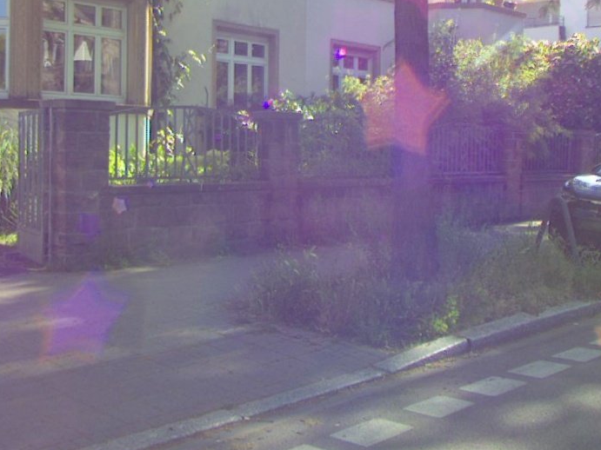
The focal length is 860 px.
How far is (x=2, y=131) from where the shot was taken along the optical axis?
12.3 metres

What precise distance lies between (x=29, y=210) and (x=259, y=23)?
33.1ft

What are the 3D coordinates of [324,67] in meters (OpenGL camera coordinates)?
(0.54, 3.59, -20.44)

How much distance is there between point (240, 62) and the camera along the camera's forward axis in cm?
2107

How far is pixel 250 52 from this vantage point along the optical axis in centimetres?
1863

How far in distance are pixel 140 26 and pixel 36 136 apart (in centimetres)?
556

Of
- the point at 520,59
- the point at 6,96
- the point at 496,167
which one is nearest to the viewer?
the point at 6,96

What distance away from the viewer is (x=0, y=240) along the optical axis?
34.5ft

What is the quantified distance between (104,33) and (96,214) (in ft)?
18.7

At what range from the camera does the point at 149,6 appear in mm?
15068

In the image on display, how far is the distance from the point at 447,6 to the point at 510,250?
1525 centimetres

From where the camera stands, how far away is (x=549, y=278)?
31.4 feet

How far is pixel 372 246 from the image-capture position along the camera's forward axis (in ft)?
29.8

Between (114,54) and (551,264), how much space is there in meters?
9.06

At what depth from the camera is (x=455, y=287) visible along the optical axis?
316 inches

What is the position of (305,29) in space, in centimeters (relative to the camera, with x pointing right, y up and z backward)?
(9, 434, -1979)

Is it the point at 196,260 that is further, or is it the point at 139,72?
the point at 139,72

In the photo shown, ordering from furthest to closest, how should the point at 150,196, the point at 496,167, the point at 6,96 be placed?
the point at 496,167
the point at 6,96
the point at 150,196

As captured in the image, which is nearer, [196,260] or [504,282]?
[504,282]

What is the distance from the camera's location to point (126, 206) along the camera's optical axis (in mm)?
9622

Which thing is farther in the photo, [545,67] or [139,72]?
[545,67]

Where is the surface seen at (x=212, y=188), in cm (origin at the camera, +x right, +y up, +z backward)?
(-111, 43, -1068)

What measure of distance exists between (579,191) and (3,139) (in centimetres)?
793
